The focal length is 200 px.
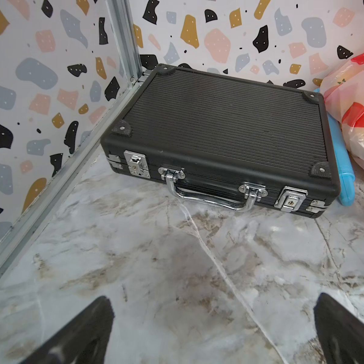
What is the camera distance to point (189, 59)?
0.47 metres

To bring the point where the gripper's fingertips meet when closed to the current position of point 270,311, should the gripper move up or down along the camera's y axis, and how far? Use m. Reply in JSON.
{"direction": "down", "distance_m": 0.070}

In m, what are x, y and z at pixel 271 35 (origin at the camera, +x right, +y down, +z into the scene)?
(0.177, -0.268, 0.386)

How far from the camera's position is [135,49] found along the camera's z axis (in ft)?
1.61

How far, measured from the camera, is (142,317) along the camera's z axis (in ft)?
0.66

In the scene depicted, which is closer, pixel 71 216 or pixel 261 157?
pixel 261 157

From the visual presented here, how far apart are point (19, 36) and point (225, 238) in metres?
0.36

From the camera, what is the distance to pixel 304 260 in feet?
0.71

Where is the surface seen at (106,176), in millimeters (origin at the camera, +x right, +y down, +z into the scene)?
(-103, -6, 307)

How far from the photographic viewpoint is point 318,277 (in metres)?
0.20

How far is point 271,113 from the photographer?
281mm

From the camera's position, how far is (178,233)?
0.25 meters

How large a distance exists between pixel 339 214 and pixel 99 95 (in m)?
0.48

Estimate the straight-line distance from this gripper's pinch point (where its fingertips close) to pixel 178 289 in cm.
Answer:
13.3

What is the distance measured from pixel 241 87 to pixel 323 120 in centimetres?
13.5

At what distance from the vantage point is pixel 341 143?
0.27 metres

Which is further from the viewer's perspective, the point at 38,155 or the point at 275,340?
the point at 38,155

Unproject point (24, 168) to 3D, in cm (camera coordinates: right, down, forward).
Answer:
(-22.5, -1.8, 33.9)

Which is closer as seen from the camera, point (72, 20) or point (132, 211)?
point (132, 211)

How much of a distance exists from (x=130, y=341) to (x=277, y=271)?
0.16 m

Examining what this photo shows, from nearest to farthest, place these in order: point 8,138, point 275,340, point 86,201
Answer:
point 275,340 < point 86,201 < point 8,138

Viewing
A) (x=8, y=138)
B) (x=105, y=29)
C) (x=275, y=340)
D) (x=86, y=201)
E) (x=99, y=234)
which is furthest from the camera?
(x=105, y=29)

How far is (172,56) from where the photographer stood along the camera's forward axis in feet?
1.57

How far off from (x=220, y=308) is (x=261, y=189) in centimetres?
12.5

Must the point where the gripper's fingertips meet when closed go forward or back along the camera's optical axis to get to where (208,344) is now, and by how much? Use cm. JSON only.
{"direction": "forward", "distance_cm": 9.1}

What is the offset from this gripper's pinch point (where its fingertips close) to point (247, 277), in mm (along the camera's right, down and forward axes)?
(58, 45, 120)
